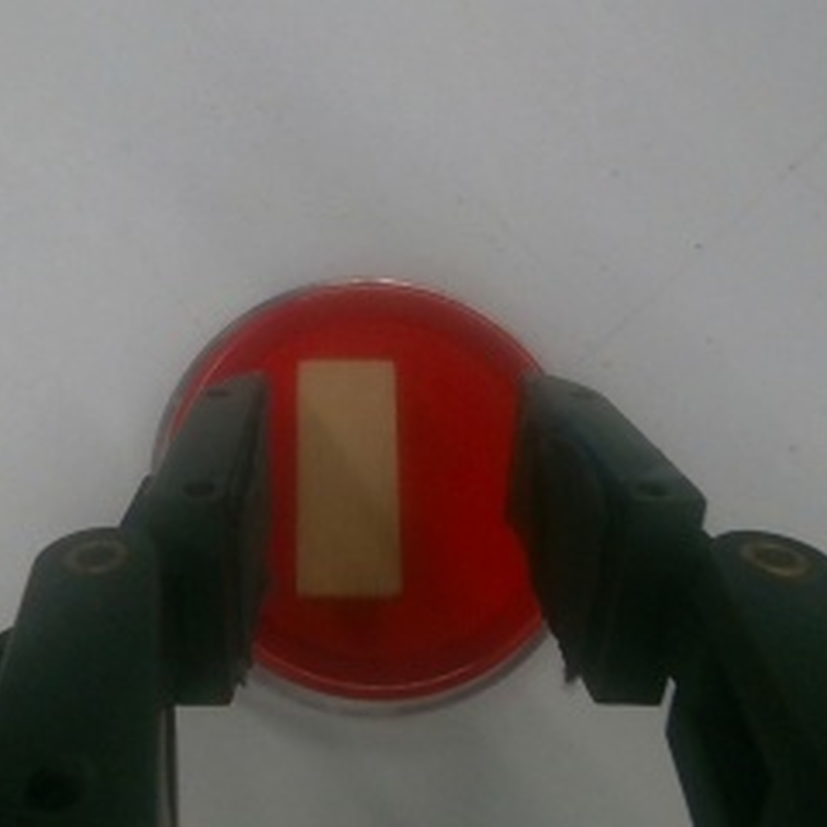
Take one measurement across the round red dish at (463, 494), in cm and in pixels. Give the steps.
True span ~ 7.5 cm
Edges: (351, 284), (357, 697)
Span in the image = sqrt((357 - 351)**2 + (697 - 284)**2) = 413 px
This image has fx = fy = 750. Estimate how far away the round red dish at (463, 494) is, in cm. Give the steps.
Depth = focal length * true span / span in the image = 750 * 7.5 / 413 = 13.6 cm
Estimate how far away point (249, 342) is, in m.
0.140
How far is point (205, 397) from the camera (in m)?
0.097
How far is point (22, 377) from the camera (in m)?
0.150
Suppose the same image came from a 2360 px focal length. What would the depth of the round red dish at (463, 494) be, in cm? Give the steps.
Depth = focal length * true span / span in the image = 2360 * 7.5 / 413 = 42.9 cm
